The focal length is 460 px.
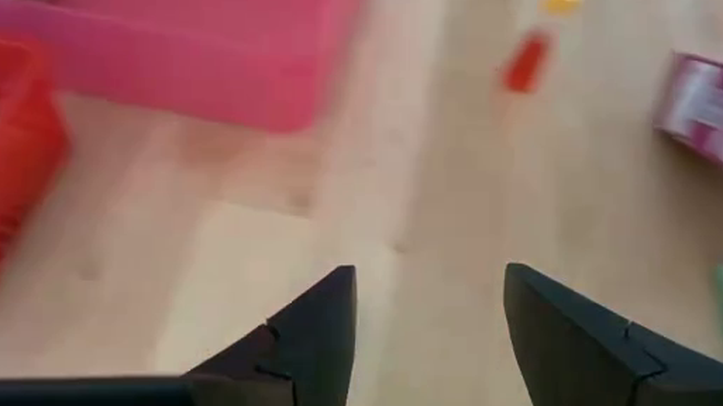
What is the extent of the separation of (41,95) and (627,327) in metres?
0.22

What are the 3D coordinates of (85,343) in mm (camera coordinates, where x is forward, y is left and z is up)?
(192, 113, -58)

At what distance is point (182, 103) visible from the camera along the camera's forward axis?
0.24 m

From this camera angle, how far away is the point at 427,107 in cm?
25.8

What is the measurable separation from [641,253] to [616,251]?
0.01 meters

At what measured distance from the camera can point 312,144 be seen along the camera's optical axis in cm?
24.3

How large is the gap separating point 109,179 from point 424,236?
156mm

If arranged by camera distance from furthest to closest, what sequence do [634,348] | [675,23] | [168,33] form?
[675,23]
[168,33]
[634,348]

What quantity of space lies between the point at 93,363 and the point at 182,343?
0.03 metres

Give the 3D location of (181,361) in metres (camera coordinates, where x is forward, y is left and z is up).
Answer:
(0.191, 0.074, -0.065)

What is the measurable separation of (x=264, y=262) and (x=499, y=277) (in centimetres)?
11.0

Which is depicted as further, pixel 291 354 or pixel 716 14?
pixel 716 14

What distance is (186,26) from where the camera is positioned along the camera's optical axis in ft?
0.91

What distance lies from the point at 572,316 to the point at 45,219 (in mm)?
230

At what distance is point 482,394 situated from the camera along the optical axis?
19.0 centimetres

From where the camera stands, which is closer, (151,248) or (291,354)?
(291,354)

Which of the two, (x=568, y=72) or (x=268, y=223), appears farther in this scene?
(x=568, y=72)

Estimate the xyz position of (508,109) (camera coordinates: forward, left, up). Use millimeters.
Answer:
(260, -85, 55)

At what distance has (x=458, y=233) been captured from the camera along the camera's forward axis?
22.3cm

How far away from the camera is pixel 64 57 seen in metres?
0.22

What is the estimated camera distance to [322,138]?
0.24 m

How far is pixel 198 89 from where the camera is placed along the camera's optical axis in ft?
0.72

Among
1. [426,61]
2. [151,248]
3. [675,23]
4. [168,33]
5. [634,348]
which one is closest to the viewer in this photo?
[634,348]
